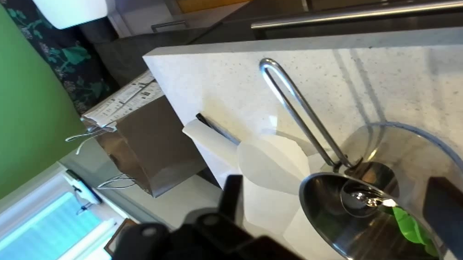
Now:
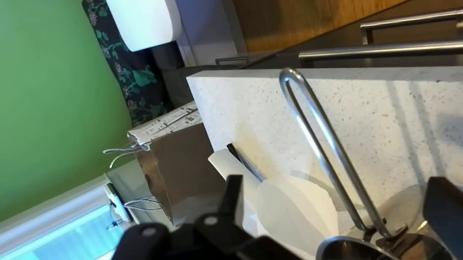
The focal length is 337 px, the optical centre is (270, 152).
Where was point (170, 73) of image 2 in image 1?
[105, 46]
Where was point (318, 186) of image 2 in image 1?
[287, 138]
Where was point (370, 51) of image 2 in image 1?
[314, 20]
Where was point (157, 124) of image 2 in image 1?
[112, 104]
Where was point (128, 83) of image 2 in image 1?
[59, 63]
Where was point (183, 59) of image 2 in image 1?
[116, 30]
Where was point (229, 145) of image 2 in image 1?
[198, 115]
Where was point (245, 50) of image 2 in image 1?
[179, 12]
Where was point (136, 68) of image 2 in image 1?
[65, 45]
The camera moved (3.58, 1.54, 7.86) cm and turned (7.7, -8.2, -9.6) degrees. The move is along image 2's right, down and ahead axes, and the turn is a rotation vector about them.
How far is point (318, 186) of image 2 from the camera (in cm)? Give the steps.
Same point in image 1: (287, 138)
Lens distortion: small
Without the rotation = (287, 138) rotated by (-7.7, 8.2, 9.6) degrees = (334, 191)
Parallax in x = 334 - 318 = 16 px
Pixels from centre = 334 - 270 = 64 px
Depth = (focal length * move right - pixels from centre * move ahead) / parallax = (337 * 3.58 - 64 * 7.86) / 16 = (1206.46 - 503.04) / 16 = 703.42 / 16 = 44.0 cm
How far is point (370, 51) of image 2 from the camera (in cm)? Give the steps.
Same point in image 1: (314, 20)
Lens distortion: small
Without the rotation = (314, 20) rotated by (-7.7, 8.2, 9.6) degrees = (379, 79)
Parallax in y = 79 - 51 = 28 px
Pixels from centre = 79 - 152 = -73 px
Depth = (focal length * move down - pixels from centre * move ahead) / parallax = (337 * 1.54 - (-73) * 7.86) / 28 = (518.98 - (-573.78)) / 28 = 1092.76 / 28 = 39.0 cm
